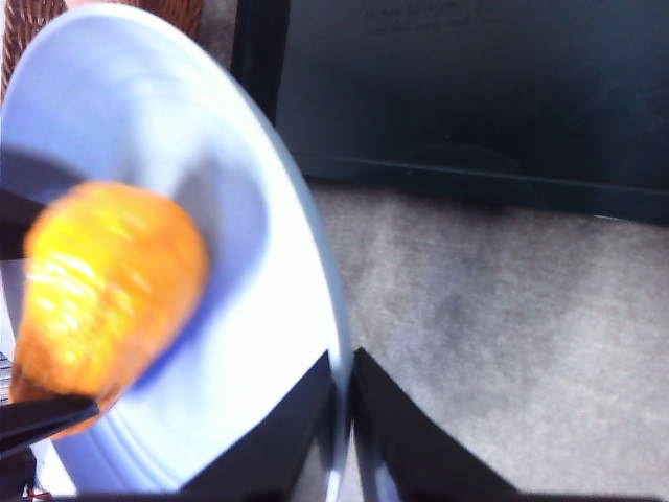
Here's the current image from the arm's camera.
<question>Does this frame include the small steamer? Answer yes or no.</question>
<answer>No</answer>
